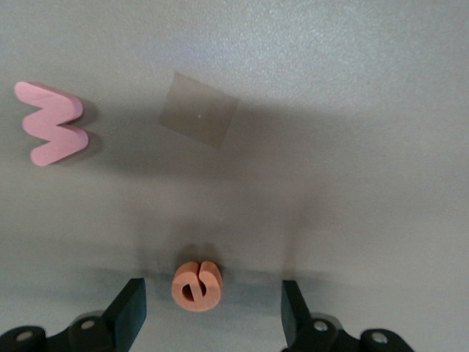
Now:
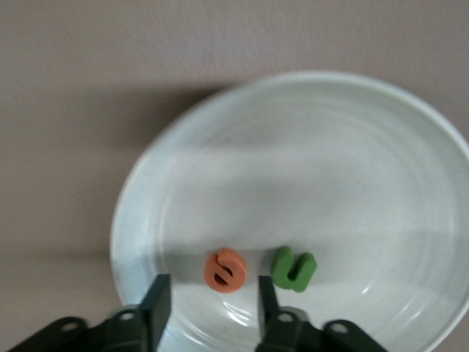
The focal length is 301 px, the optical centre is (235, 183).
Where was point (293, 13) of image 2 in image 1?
out of view
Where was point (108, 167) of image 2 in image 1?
out of view
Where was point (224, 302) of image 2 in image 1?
out of view
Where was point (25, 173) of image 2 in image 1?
out of view
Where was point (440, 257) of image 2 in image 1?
out of view
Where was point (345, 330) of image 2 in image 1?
on the gripper
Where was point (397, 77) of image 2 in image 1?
out of view
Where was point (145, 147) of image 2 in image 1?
out of view
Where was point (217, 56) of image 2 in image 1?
out of view
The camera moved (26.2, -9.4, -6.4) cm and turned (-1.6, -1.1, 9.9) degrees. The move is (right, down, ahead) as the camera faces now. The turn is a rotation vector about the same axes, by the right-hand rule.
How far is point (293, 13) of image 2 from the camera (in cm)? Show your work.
Same point in image 1: out of view, so can't triangulate
Depth ≈ 14.0 cm
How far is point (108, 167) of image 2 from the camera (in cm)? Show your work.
Same point in image 1: out of view, so can't triangulate
Depth ≈ 16.6 cm
